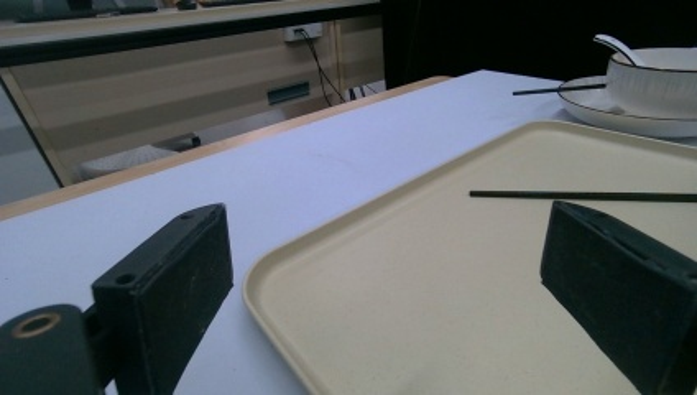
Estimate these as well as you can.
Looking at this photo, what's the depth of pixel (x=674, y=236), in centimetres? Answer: 23
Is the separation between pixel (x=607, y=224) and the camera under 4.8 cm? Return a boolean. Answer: False
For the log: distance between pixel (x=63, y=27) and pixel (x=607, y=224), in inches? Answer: 50
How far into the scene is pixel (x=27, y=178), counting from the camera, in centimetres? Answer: 103
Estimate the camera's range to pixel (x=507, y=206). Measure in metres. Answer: 0.28
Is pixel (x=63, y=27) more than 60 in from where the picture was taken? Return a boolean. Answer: False
